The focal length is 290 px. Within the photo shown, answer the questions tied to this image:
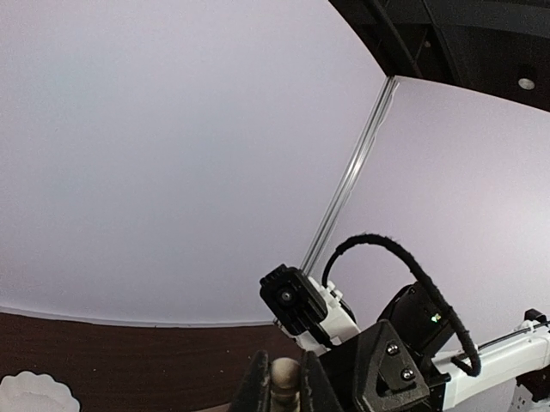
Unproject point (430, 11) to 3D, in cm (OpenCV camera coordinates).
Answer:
(117.9, -162.6, 171.4)

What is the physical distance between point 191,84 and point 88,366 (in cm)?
57.4

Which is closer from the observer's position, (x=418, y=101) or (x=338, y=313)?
(x=338, y=313)

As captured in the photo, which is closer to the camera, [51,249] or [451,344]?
[51,249]

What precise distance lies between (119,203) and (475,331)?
86.3 cm

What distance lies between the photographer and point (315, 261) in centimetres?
96.1

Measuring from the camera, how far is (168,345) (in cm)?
57.4

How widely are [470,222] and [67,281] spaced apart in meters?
0.961

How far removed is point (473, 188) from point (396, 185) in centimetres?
23.9

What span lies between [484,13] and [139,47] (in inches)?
87.42

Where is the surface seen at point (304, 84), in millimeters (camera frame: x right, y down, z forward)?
(58, -342, 706)

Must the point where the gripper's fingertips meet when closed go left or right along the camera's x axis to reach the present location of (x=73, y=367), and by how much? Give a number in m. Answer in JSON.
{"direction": "left", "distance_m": 0.366}

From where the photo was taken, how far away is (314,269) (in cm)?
95.9

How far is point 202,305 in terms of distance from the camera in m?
0.734

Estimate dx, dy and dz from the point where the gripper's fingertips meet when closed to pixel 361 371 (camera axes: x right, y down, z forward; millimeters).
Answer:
(42, 32, 45)

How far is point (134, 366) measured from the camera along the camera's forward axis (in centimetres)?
45.8

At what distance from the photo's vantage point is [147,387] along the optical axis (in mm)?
424

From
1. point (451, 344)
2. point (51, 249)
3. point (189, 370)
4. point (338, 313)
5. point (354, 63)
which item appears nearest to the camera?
point (338, 313)

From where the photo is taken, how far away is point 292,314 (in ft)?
0.712

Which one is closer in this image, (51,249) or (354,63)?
(51,249)

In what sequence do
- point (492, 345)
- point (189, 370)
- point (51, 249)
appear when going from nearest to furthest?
1. point (492, 345)
2. point (51, 249)
3. point (189, 370)

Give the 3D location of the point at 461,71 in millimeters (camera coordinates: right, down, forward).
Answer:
(1859, -1484, 2356)

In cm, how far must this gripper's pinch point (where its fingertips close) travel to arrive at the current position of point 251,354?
67.4

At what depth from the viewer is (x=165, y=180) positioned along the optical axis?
1.838 ft

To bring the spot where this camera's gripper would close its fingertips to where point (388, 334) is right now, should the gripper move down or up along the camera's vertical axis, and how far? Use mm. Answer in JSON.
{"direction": "down", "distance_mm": 26}

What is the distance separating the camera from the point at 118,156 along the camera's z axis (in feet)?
1.569

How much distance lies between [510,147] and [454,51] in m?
2.368
